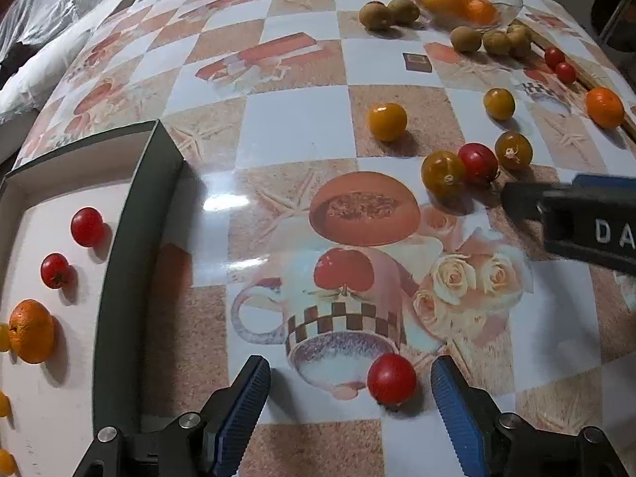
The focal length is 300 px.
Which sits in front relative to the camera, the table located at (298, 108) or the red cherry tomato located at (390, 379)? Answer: the red cherry tomato
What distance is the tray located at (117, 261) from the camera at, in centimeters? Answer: 10.1 cm
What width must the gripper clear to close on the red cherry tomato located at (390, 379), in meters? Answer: 0.020 m
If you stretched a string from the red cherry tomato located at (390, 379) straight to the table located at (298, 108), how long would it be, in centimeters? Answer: 15.7 cm
